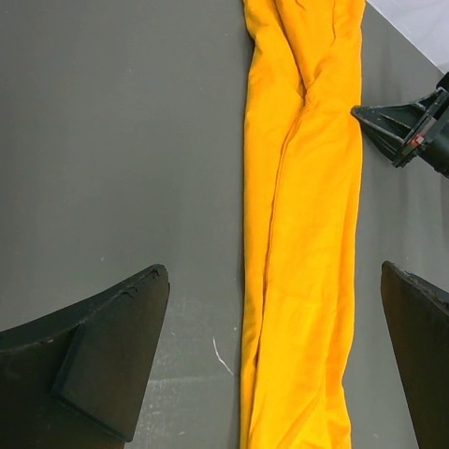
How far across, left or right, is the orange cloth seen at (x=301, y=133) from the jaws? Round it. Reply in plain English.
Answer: Probably 3 centimeters to the right.
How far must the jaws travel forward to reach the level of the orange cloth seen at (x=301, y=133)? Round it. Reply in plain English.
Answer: That'd be 26 centimeters.
